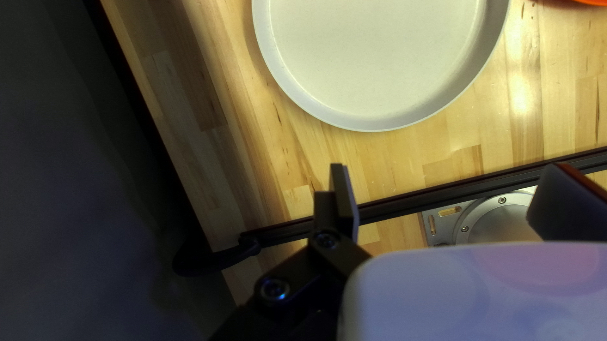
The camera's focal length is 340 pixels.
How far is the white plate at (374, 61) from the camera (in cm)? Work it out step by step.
Real span ≈ 22.4 cm
Edge pixels: (267, 65), (483, 65)
Span in the image = 483 - 267 = 216 px
Distance from the camera = focal length · real span / span in the image = 340 · 22.4 / 216 = 35.3 cm
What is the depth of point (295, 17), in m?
0.348
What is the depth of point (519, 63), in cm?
36.1
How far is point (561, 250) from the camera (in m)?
0.078
